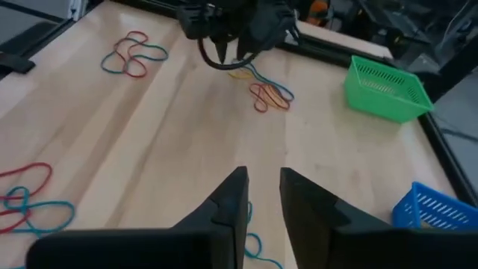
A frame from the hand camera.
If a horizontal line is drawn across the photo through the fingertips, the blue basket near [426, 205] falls below it.
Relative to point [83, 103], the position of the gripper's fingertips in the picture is lower.
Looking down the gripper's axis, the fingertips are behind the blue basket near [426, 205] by 0.18 m.
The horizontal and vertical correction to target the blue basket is 0.24 m right and 0.15 m down.
